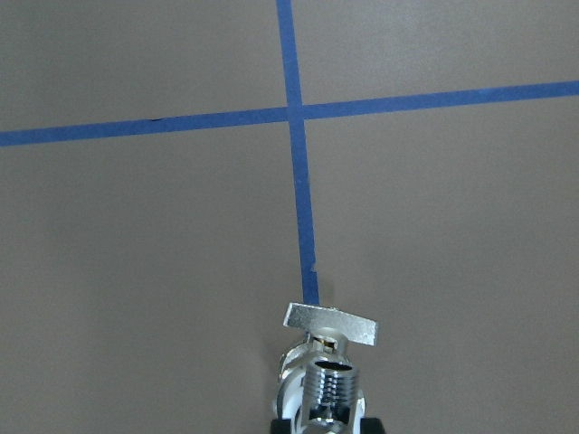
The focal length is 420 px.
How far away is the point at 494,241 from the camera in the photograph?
0.266 meters

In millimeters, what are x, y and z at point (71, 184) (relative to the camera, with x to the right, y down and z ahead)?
(-145, -20, 277)

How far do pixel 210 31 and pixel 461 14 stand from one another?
6.70 inches

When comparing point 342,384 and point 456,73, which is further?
point 456,73

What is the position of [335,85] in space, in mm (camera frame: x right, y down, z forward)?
(30, -87, 278)

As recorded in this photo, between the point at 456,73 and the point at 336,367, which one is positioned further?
the point at 456,73

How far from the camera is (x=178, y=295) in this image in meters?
0.269

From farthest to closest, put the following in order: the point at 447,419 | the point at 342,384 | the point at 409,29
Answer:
the point at 409,29, the point at 447,419, the point at 342,384

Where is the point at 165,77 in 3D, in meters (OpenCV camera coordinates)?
(-0.084, -0.093, 0.282)

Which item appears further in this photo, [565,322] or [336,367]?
[565,322]

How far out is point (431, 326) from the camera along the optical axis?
0.263 m

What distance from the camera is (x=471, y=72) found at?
0.907ft

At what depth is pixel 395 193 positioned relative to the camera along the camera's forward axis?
0.271 m

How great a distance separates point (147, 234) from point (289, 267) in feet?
0.312

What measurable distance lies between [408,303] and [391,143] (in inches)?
4.09

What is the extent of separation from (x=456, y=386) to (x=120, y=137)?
0.269 m

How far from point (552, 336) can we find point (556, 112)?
0.474ft

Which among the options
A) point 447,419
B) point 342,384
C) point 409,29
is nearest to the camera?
point 342,384

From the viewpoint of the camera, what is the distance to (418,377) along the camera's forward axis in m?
0.260

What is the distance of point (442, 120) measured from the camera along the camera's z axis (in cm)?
27.4

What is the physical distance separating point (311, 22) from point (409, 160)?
11.5cm

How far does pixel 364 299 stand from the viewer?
0.870 feet

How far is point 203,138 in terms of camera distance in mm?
277
